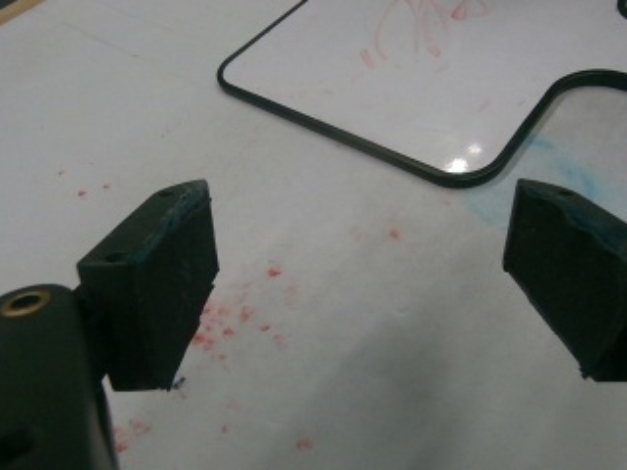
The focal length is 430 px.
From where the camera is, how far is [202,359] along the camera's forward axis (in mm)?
142

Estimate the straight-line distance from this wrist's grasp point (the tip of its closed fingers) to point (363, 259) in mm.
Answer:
45

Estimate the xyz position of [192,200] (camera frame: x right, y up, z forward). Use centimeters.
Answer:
(-2.8, 0.8, 10.2)

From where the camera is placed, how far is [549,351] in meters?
0.119

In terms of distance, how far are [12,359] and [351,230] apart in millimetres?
113

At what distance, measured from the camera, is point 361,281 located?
146mm

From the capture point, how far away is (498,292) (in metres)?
0.132

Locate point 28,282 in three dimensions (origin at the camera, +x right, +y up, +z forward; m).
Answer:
(-0.116, -0.020, 0.179)

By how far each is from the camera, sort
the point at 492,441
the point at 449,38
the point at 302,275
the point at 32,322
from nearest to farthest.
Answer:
the point at 32,322 → the point at 492,441 → the point at 302,275 → the point at 449,38

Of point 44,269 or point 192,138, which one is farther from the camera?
point 192,138

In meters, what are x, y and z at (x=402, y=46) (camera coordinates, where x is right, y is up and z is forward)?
(0.045, 0.095, 0.210)

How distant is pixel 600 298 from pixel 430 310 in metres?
0.064

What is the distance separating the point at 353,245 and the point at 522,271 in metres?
0.067

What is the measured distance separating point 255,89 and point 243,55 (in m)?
0.035

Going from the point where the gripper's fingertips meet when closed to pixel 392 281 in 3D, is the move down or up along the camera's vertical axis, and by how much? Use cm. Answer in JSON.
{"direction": "down", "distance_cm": 2.0}

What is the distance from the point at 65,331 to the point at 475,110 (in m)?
0.165

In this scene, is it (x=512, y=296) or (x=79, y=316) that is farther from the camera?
(x=512, y=296)

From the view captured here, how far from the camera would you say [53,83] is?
0.893 feet

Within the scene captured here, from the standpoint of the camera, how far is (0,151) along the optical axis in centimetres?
24.0

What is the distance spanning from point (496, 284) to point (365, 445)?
2.51 inches

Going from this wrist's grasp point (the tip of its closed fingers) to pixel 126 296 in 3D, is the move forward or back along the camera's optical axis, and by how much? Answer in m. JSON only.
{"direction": "back", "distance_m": 0.030}

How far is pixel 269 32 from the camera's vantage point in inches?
9.73

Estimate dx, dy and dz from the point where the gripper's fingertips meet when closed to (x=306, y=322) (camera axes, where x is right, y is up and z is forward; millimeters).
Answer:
(-13, -33, 34)

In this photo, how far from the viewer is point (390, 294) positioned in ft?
0.460

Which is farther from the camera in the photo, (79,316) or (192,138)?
(192,138)

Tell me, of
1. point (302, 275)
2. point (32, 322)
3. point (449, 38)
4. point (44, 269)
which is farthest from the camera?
point (449, 38)

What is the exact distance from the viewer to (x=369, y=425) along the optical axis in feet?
0.390
